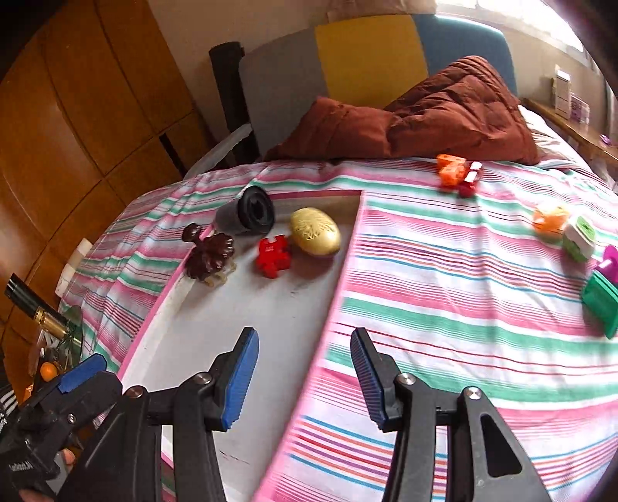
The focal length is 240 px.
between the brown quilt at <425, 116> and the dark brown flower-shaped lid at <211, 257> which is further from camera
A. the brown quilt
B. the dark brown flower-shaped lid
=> A
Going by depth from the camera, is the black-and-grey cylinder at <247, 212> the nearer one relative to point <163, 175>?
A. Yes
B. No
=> A
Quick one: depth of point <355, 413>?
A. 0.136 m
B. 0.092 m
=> A
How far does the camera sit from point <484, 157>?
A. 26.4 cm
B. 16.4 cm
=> A
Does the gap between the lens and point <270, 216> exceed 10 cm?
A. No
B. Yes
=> B
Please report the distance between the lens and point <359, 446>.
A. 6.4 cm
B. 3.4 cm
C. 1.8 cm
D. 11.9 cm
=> D
